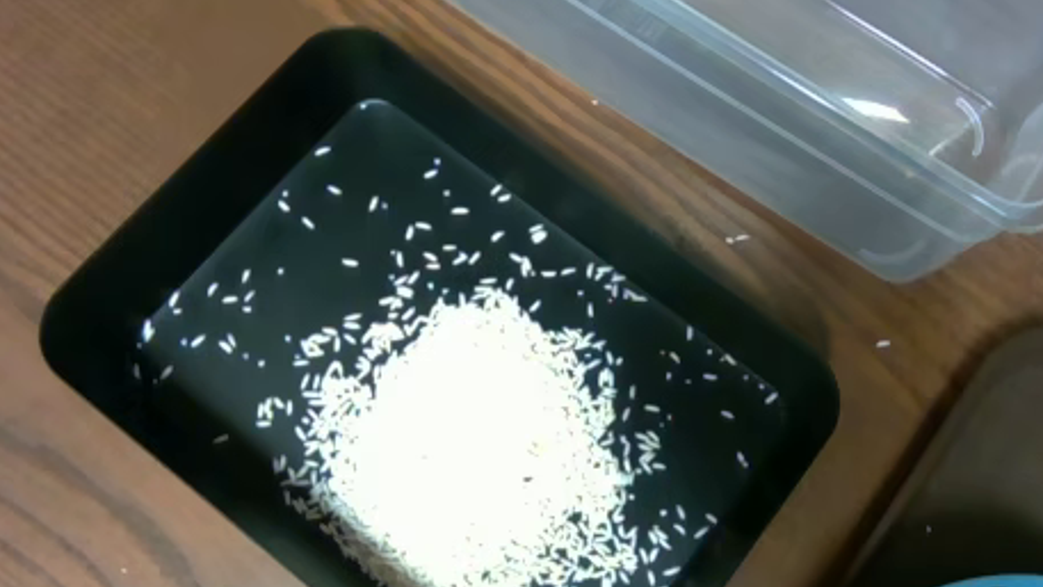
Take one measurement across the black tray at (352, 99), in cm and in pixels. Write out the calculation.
Real span ≈ 19.7 cm
Edge pixels: (291, 569), (599, 196)
Apparent span = √((599 − 291)² + (569 − 196)²) = 484 px
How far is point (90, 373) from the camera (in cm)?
29.5
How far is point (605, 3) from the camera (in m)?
0.286
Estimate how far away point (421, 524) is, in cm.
30.8
